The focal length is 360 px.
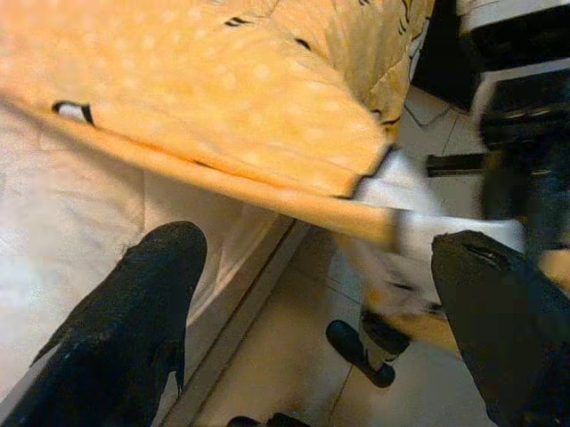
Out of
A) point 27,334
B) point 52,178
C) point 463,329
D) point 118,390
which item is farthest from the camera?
point 52,178

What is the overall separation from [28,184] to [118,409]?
322 mm

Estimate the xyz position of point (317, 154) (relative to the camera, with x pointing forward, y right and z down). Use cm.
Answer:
(19.1, 1.6, -3.3)

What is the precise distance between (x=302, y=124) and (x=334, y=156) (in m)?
0.03

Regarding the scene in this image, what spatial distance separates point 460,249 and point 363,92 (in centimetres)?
52.7

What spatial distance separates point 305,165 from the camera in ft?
0.58

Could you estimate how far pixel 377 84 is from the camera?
0.62m

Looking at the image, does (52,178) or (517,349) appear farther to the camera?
(52,178)

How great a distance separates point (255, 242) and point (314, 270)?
1.707ft

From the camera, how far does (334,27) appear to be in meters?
0.48

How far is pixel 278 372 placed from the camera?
810 millimetres

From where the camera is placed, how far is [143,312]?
0.216 ft

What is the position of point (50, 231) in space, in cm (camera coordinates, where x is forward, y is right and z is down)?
(29.8, -19.7, 1.2)

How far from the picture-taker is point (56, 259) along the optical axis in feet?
0.96

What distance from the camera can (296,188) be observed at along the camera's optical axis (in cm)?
16.6

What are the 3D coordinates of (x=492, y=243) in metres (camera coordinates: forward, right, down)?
(0.084, 0.048, 0.006)

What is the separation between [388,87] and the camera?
66.3 centimetres

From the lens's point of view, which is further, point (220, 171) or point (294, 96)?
point (294, 96)

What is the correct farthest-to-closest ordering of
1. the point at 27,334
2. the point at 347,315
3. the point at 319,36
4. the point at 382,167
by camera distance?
the point at 347,315, the point at 319,36, the point at 27,334, the point at 382,167

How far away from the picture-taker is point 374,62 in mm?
576

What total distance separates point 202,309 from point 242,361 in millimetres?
475

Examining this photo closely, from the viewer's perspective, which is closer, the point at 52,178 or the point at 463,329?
the point at 463,329

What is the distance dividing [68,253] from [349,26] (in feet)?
1.48
